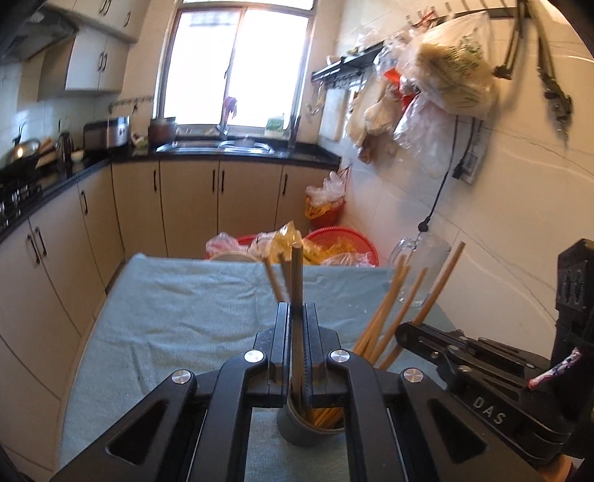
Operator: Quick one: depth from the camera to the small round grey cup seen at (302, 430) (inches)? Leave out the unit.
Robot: 6.6
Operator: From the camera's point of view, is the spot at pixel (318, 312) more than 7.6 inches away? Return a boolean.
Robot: true
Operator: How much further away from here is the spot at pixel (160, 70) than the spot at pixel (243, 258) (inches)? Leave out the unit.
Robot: 15.7
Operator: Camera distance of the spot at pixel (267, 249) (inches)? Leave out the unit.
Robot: 32.6
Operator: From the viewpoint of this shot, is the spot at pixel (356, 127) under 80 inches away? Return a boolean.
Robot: true
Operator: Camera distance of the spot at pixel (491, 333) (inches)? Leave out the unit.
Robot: 15.5
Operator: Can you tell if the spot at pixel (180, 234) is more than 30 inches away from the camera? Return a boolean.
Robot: true
